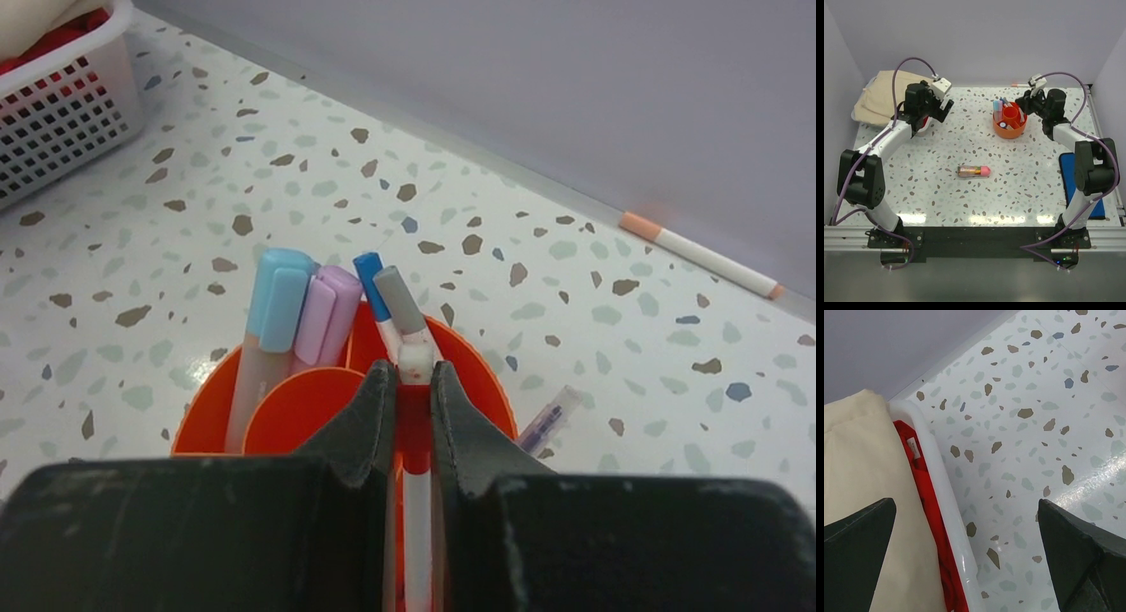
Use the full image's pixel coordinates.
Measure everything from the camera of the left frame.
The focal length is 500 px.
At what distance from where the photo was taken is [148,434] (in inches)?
12.21

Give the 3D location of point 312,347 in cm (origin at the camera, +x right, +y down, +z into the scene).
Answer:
(-4.7, 1.5, 22.3)

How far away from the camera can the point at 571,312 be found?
1.120 feet

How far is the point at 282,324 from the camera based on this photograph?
219 mm

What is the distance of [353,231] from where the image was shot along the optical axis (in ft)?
1.25

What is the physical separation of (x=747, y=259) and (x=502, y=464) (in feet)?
1.23

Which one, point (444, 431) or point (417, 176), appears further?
point (417, 176)

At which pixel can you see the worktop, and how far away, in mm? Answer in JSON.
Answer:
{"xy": [535, 216], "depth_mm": 381}

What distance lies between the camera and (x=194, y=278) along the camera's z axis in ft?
1.20

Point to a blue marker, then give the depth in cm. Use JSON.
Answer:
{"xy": [277, 307], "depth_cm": 21.5}

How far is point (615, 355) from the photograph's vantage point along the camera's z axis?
12.81 inches

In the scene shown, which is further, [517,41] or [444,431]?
[517,41]

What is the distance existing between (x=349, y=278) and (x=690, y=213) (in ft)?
0.93

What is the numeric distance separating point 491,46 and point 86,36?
279 mm

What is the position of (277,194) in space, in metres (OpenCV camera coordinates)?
(-0.113, -0.096, 0.401)

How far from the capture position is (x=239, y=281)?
0.36m

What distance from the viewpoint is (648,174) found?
365mm

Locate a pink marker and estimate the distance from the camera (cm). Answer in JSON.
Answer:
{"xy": [327, 313], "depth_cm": 21.7}

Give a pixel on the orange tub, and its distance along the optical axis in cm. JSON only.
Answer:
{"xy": [204, 410], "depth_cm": 22.9}

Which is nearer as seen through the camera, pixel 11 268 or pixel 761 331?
pixel 761 331

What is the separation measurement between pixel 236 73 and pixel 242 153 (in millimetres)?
110

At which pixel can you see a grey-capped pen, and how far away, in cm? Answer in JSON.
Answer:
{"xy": [396, 301], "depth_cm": 21.9}

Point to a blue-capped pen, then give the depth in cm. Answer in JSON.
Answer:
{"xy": [370, 273], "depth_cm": 22.2}
